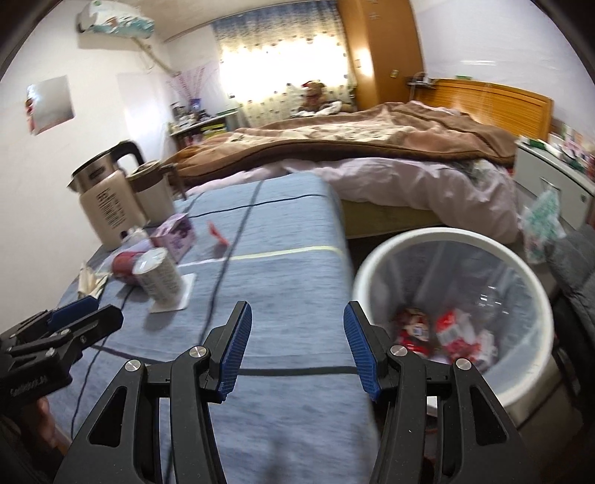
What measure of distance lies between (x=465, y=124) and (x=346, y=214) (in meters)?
0.94

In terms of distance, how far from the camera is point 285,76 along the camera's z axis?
210.5cm

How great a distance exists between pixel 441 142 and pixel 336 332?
84.5 cm

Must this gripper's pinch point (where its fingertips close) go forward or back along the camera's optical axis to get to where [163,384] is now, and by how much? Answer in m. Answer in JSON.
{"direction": "back", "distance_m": 0.069}

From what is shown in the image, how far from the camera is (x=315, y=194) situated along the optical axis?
406mm

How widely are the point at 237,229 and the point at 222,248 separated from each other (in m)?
0.05

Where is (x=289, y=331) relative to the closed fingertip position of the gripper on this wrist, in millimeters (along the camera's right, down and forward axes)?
(-7, 36, 67)

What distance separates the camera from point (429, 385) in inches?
2.39

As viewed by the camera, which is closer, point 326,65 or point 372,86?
point 372,86

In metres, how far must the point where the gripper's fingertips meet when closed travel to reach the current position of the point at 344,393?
0.08

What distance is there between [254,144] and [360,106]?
168.4 cm

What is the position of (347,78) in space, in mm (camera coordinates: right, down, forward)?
(589, -1968, 2034)

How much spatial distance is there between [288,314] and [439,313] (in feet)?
0.76

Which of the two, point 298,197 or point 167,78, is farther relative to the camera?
point 167,78

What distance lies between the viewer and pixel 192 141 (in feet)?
7.29

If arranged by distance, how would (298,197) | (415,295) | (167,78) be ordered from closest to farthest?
(415,295), (298,197), (167,78)

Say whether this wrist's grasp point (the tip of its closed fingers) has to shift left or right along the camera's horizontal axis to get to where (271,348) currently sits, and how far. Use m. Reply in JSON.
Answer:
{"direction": "left", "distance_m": 0.022}

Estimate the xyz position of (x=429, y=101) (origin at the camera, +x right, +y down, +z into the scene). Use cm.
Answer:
(113.1, -127.0, 138.8)

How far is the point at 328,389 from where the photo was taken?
147mm

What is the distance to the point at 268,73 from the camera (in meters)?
2.08

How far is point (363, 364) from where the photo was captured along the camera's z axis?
0.08 m

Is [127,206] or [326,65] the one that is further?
[326,65]

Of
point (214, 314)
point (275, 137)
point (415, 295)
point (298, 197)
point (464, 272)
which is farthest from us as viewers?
point (275, 137)

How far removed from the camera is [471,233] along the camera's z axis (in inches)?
9.72

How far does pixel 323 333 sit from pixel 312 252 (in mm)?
112

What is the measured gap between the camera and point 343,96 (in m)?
2.20

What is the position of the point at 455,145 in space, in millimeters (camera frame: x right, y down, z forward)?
(589, -390, 629)
